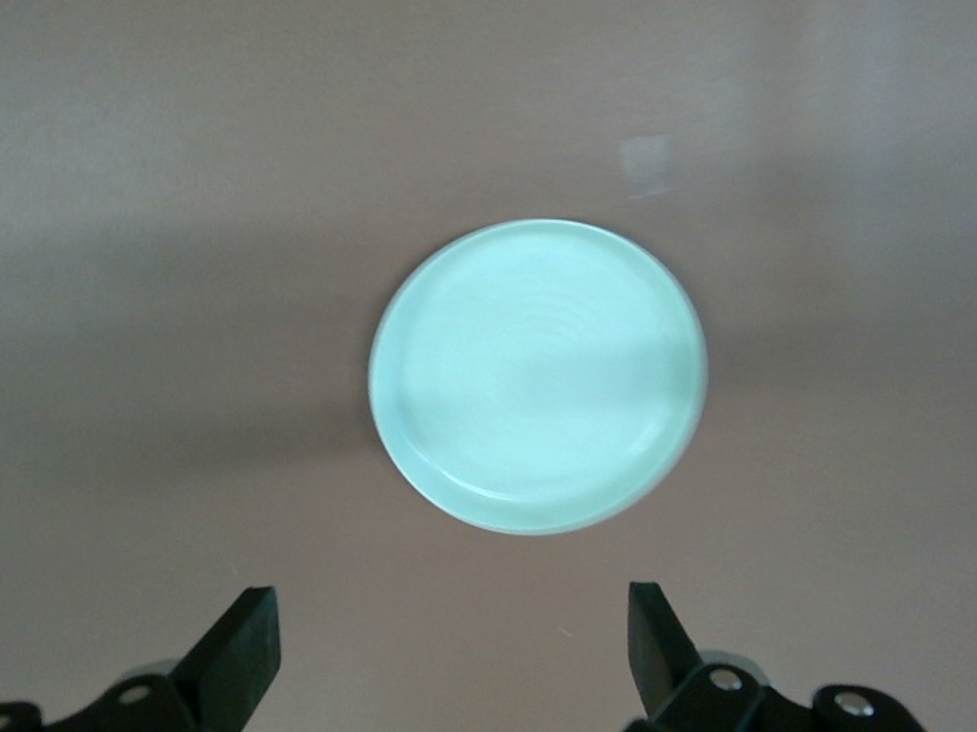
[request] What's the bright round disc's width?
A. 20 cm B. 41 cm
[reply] A
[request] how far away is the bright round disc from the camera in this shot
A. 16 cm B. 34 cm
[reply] B
